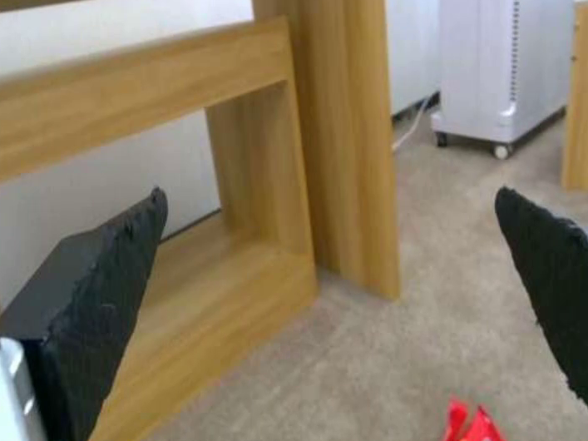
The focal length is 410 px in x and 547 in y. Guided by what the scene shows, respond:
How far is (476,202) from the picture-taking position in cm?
122.6

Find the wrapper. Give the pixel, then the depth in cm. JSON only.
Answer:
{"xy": [471, 440], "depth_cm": 57.7}

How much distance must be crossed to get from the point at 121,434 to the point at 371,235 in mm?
583

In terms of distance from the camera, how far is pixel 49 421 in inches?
3.01

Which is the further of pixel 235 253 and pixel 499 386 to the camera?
pixel 235 253

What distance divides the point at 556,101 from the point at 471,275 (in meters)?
0.998

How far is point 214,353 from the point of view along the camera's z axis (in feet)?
2.754

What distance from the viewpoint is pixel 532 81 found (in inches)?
56.09

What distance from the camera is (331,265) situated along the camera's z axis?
1.060 metres

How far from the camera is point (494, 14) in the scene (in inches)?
51.79

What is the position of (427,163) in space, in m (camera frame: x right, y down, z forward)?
(0.515, -0.166, 1.535)

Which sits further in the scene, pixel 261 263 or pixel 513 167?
pixel 513 167

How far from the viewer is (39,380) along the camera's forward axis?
0.240 feet

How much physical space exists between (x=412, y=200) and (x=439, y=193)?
0.089 m

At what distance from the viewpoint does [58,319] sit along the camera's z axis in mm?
76

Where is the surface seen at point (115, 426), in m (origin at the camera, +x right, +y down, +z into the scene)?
(-0.319, 0.276, 0.729)

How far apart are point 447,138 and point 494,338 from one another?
3.439ft

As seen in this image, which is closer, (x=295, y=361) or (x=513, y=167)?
(x=295, y=361)
